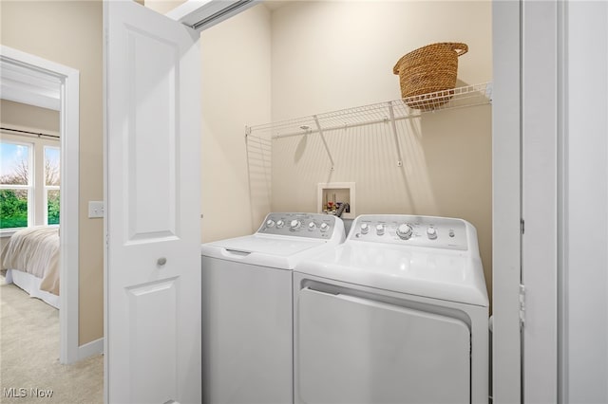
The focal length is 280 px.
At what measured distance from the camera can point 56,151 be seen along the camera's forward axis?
4.73 meters

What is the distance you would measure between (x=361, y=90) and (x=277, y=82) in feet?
2.52

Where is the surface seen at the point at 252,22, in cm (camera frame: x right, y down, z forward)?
(-40, -140, 221)

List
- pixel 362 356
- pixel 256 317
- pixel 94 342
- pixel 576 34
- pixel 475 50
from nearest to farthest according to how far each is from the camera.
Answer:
pixel 576 34, pixel 362 356, pixel 256 317, pixel 475 50, pixel 94 342

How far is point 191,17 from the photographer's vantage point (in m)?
1.32

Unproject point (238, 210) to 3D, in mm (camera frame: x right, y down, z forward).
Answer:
(-472, 59, 2059)

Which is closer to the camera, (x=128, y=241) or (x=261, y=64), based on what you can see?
(x=128, y=241)

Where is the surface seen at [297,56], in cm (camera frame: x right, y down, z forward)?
(-5, -116, 226)

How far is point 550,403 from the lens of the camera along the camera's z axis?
57cm

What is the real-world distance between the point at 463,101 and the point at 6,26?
2712mm

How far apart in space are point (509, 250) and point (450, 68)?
1.22 metres

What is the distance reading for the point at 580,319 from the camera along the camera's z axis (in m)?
0.55

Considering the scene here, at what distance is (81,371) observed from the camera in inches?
74.4

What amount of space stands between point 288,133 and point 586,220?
195 centimetres

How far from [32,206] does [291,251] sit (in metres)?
5.22

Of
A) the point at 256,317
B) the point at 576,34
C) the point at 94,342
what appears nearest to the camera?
the point at 576,34

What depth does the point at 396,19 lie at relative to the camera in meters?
1.82

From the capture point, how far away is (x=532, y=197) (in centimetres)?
57

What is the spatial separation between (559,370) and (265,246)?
1.23 metres

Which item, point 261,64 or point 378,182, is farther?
point 261,64

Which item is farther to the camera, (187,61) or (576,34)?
(187,61)

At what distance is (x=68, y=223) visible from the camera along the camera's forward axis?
1.94 metres

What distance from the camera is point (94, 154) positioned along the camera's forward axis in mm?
2070
